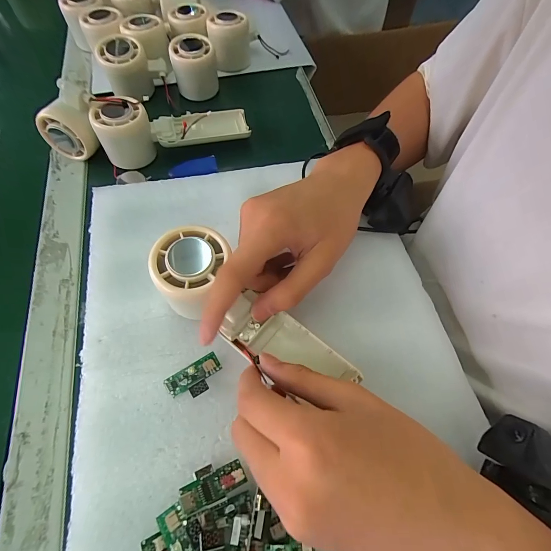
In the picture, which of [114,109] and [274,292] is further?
[114,109]

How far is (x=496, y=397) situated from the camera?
23.5 centimetres

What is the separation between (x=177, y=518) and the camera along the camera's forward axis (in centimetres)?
17.4

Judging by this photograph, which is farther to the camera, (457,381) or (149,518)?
(457,381)

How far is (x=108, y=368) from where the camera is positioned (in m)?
0.223

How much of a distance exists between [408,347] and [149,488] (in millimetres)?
204

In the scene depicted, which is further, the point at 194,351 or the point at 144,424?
the point at 194,351

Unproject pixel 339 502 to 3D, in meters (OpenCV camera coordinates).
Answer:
(0.026, 0.091, 0.124)

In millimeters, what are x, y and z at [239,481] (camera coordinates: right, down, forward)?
(-21, 123, 185)

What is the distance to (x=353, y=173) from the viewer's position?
24.2cm

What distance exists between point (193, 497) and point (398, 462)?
0.115 m

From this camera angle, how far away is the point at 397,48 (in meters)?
0.707

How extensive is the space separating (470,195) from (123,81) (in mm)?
407

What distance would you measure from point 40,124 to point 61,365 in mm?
254

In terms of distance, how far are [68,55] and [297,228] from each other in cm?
50.7

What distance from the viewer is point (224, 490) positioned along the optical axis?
18.1 centimetres

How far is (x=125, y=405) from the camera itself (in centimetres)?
21.1

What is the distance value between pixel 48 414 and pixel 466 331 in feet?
1.105

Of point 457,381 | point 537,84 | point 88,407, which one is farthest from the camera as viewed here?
point 457,381

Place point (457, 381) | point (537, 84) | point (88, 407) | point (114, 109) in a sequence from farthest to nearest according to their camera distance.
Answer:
1. point (114, 109)
2. point (457, 381)
3. point (88, 407)
4. point (537, 84)

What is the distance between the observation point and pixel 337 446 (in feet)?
0.429

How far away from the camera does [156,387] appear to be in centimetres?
21.6

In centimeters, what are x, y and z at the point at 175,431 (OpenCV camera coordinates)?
(-6.6, 10.3, 20.4)
